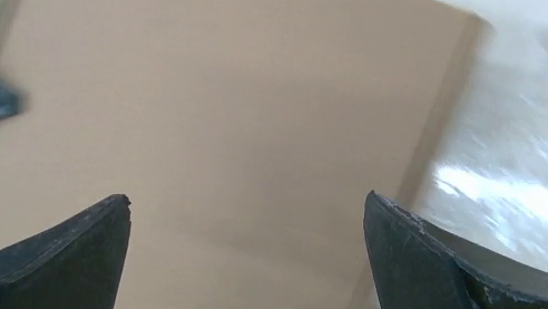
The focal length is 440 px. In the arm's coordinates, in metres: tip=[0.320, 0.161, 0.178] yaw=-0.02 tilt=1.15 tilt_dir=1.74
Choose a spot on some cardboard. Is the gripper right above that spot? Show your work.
Cardboard: at (213, 74)
Going straight down, the gripper lands at: (317, 223)
Offset right in the picture ≈ -0.054 m
Offset up in the picture ≈ 0.087 m
Picture right, in the arm's axes = (cos(yaw), sin(yaw)) = (cos(-0.02), sin(-0.02)) = (1.000, -0.020)
Picture up, in the arm's axes = (-sin(yaw), cos(yaw)) = (0.020, 1.000)
Move = offset right × picture right + offset up × picture up = -0.054 × (1.000, -0.020) + 0.087 × (0.020, 1.000) = (-0.052, 0.088) m
New position = tip + move = (0.320, 0.161) + (-0.052, 0.088) = (0.268, 0.249) m
Length of the move = √((-0.052)² + 0.088²) = 0.102 m
Lined up (within 0.02 m)? 0.102 ≥ 0.02, so no
